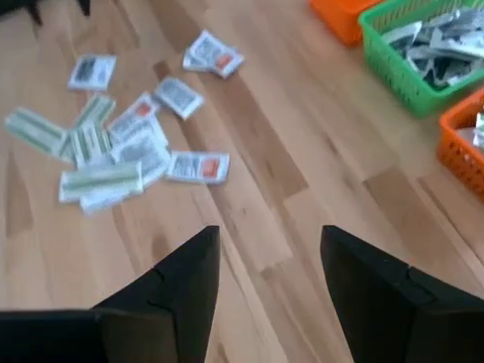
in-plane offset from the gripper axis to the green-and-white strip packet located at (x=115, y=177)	144 mm to the left, 59 mm down.
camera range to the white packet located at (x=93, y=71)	410 mm.
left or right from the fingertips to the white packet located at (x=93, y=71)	Left.
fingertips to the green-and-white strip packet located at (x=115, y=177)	272 mm.
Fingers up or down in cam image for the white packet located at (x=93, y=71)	Up.
